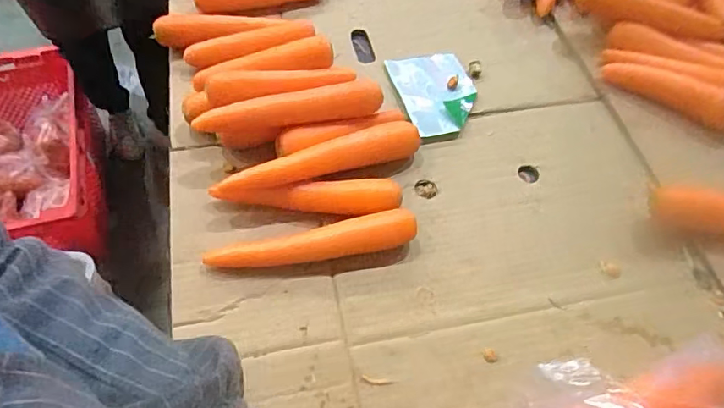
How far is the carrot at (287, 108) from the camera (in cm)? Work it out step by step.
Endpoints: (193, 129), (383, 94)
True size ≈ 20.4 cm
Size in the image = √((383 − 193)² + (129 − 94)²) = 193 px
Focal length ≈ 510 px
Distance from the camera = focal length × true size ÷ size in the image = 510 × 20.4 ÷ 193 = 53.9 cm
